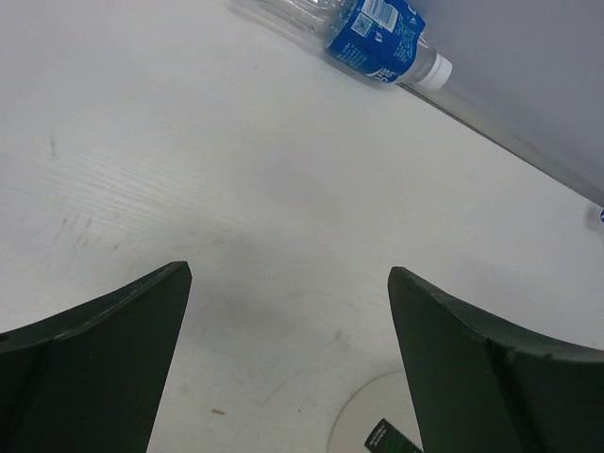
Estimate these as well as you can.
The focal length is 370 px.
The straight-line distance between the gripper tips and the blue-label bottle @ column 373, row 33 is 9.8 in.
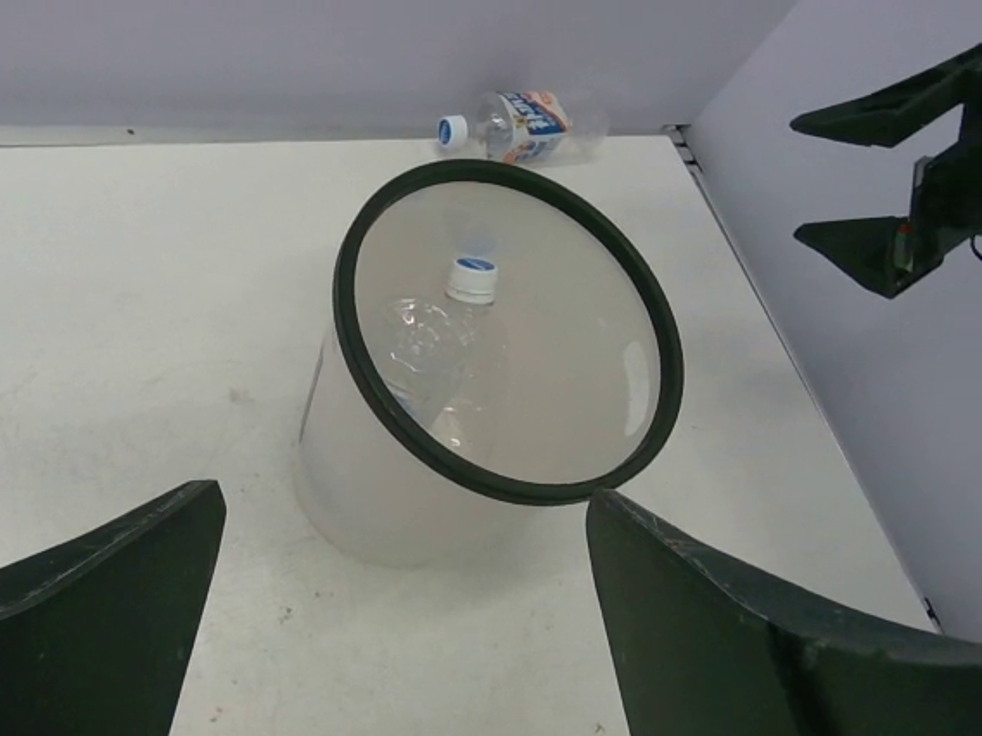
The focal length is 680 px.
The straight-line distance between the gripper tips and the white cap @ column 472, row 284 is 11.7 in.
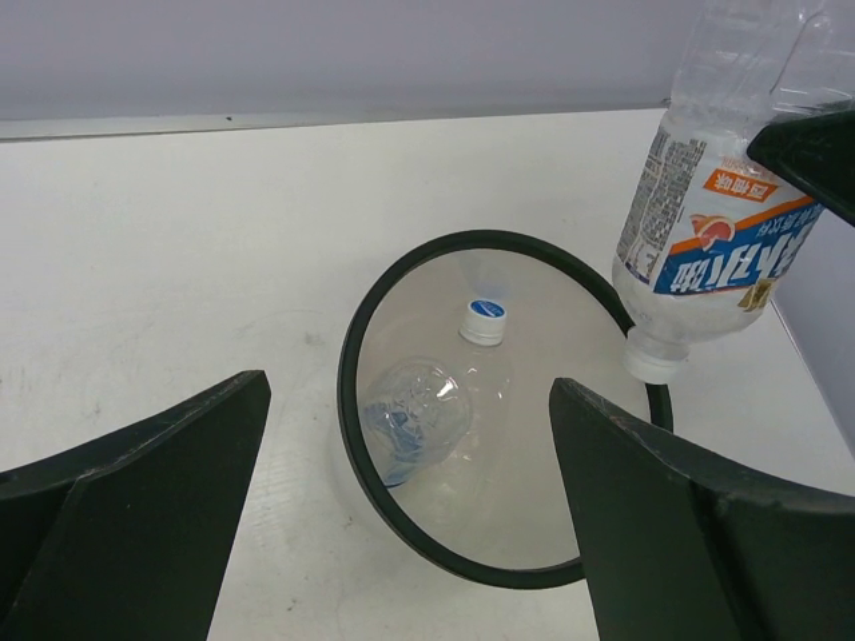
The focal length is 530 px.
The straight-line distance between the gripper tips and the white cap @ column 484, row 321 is 7.8 in.
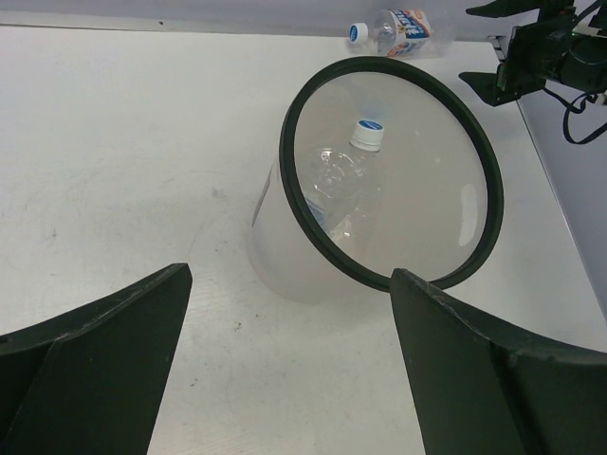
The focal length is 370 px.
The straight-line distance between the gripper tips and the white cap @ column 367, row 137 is 9.9 in.
